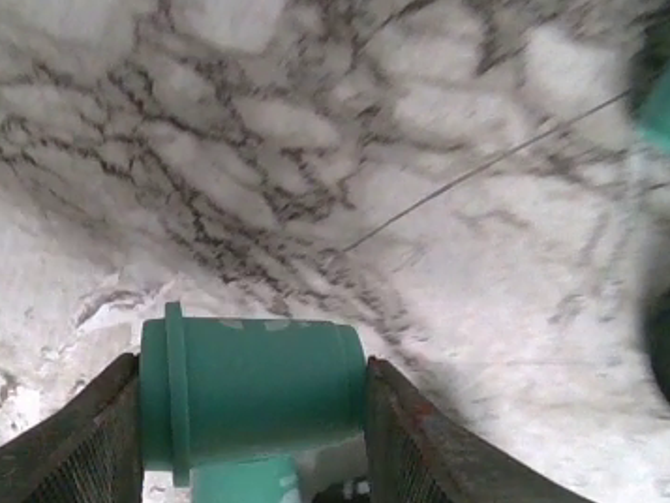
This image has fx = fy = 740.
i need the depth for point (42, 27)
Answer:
~17.8 cm.
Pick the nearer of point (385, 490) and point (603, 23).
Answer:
Point (385, 490).
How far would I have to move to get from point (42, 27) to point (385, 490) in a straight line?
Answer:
~13.7 cm.
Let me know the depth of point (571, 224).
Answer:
~19.3 cm.
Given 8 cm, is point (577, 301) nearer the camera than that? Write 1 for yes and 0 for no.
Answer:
0
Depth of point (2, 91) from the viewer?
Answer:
~17.9 cm.
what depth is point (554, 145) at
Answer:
~19.0 cm.
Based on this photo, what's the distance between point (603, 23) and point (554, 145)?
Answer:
~3.1 cm.
